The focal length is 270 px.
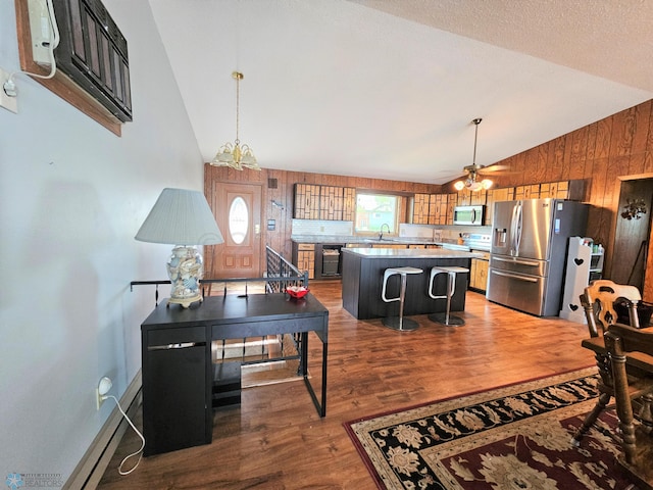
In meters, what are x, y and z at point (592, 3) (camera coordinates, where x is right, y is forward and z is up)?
(1.84, 1.90, 1.67)

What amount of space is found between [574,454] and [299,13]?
350cm

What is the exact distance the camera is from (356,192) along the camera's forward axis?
21.8 ft

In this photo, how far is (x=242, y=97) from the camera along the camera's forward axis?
3.34 metres

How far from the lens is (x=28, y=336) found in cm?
97

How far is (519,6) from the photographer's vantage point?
1.93 meters

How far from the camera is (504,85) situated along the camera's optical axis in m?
3.19

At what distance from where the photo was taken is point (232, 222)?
590 centimetres

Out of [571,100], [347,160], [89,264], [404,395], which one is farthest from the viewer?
[347,160]

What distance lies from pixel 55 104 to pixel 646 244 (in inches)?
261

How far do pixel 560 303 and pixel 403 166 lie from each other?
359 centimetres

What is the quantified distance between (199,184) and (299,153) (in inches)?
76.3

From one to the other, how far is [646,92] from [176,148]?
19.0 feet

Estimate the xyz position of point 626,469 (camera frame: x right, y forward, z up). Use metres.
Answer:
(1.22, 1.12, -0.91)

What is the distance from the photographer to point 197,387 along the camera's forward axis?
152cm

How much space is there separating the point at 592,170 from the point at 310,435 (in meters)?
5.33

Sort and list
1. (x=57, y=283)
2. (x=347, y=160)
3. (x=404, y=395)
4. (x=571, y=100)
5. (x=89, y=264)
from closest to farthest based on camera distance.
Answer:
1. (x=57, y=283)
2. (x=89, y=264)
3. (x=404, y=395)
4. (x=571, y=100)
5. (x=347, y=160)

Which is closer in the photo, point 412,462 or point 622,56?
point 412,462

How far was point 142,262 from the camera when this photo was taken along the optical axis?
2.12 meters

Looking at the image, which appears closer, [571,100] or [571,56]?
[571,56]

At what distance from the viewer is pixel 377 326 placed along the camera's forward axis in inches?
137

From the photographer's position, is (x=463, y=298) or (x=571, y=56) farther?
(x=463, y=298)

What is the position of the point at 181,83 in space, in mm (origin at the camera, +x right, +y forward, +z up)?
(-1640, 3096, 1824)
